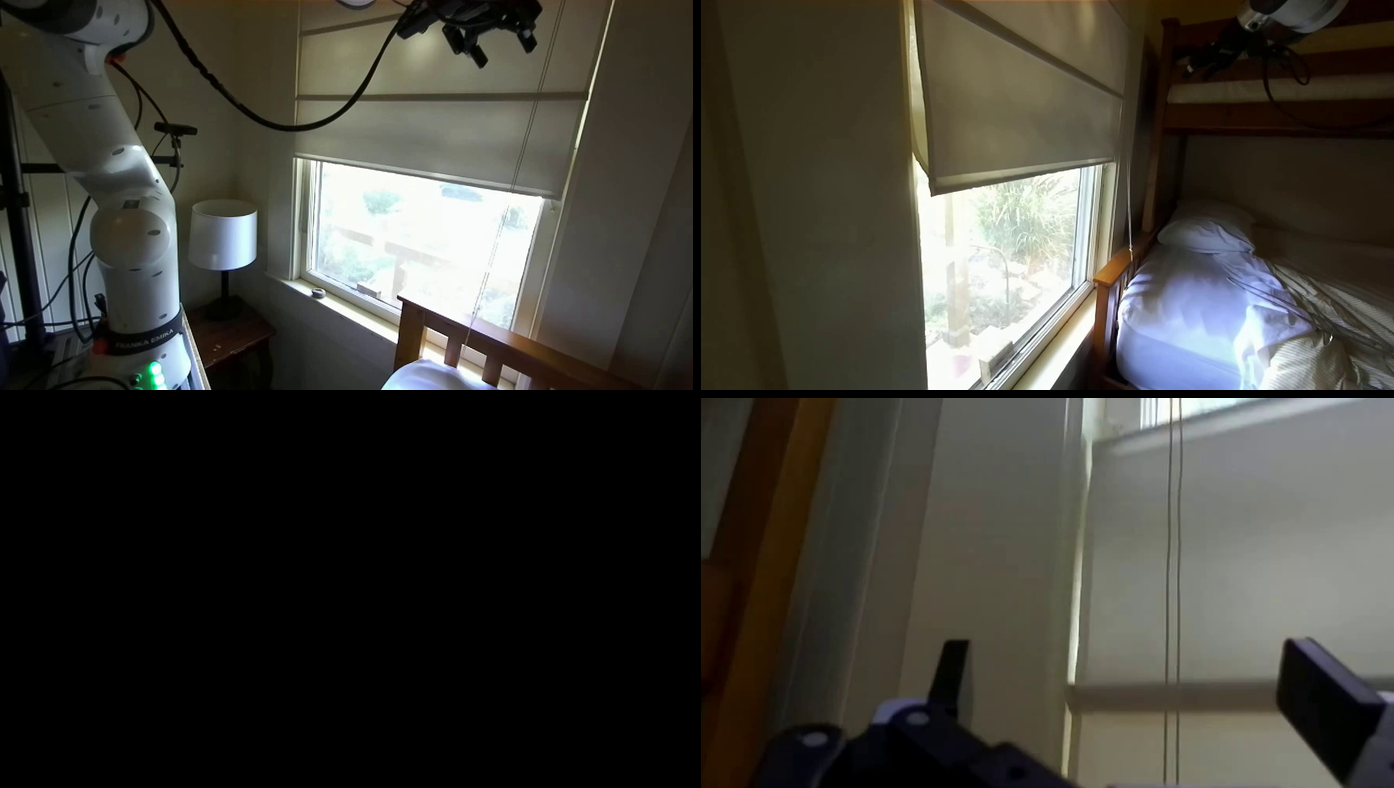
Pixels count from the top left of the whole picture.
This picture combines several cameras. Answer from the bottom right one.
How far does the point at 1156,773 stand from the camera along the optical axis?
373 mm

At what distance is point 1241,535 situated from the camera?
402 millimetres

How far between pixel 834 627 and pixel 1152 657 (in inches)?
13.15

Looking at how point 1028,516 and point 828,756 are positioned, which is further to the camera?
point 1028,516

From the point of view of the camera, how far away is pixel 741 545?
484mm

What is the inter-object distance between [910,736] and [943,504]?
44.5cm

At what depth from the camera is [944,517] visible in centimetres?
52.8

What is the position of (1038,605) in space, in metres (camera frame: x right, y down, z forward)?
(-0.007, 0.010, 0.454)

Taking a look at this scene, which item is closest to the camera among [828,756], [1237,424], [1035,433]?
[828,756]

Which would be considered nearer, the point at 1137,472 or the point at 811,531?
the point at 1137,472

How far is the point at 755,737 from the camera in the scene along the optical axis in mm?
453

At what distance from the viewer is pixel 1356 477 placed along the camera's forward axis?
14.87 inches

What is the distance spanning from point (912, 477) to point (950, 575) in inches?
5.42

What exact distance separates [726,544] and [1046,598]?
289 mm

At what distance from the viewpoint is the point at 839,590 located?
23.07 inches

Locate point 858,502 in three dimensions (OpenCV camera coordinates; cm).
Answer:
(-20.5, -9.8, 61.3)

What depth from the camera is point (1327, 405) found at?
40.3 cm

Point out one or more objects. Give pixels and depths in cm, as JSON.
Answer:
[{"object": "blinds", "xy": [1301, 568], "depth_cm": 37.5}]
